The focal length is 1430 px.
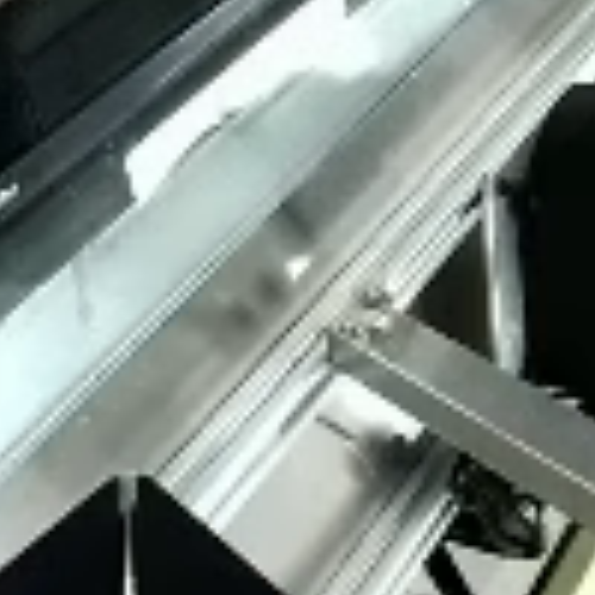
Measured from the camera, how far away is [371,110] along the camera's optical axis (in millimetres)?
540

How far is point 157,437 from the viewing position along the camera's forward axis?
457 mm

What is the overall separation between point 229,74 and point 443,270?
170 millimetres

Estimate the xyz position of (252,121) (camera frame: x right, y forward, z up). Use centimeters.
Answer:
(-1.5, 47.1, 5.8)

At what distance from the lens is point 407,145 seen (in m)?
0.572

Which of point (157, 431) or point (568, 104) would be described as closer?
point (157, 431)

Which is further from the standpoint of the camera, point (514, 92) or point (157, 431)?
point (514, 92)

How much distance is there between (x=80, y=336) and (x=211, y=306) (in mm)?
70

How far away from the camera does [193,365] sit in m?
0.468

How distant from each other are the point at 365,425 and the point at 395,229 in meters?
0.081

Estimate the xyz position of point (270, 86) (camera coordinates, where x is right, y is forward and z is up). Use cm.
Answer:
(-0.9, 47.8, 7.0)

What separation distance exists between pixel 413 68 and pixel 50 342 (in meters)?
0.223

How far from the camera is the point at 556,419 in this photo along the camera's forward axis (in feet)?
1.549

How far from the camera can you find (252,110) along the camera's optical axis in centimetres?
47.0

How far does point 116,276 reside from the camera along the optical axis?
421mm

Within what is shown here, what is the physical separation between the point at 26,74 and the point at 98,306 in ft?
0.246

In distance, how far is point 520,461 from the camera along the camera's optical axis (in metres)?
0.460

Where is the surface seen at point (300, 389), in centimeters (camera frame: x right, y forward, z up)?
(0.1, 49.8, -3.2)

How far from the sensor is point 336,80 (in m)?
0.512

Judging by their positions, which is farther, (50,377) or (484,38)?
(484,38)

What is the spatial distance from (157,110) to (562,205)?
245 mm
